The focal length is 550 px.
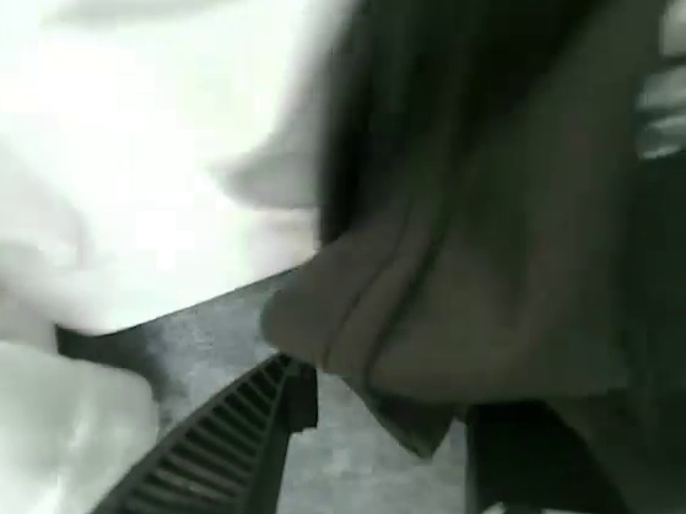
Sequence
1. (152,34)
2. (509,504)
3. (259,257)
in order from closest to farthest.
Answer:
(509,504)
(152,34)
(259,257)

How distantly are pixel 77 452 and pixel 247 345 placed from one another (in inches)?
1.66

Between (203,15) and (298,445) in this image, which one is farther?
(298,445)

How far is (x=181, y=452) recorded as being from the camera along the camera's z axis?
9.4 cm

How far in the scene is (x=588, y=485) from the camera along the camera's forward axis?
8.3cm

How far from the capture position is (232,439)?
0.098m

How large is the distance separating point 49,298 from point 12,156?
0.029 meters

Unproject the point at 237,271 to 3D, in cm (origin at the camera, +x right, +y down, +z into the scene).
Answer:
(-2.4, 0.3, 12.7)

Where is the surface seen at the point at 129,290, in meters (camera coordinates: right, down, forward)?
(-0.046, 0.007, 0.121)

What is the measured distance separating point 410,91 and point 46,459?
4.16 inches

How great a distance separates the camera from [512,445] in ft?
0.307

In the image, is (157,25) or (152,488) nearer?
(152,488)

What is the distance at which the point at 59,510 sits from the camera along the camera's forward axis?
0.378ft

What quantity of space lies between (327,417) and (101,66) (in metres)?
0.093

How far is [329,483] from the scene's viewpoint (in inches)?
5.67

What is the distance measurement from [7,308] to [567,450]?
0.108m

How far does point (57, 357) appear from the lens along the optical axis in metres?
0.115

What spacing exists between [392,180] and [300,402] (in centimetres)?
5.2

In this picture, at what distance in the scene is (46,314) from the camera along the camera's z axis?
11.6 centimetres

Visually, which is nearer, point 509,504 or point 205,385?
point 509,504

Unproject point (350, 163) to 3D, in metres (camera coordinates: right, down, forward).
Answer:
(0.002, -0.020, 0.122)

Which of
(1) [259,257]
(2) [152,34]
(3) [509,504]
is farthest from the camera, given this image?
(1) [259,257]

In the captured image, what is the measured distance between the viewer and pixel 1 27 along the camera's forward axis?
11.1 centimetres
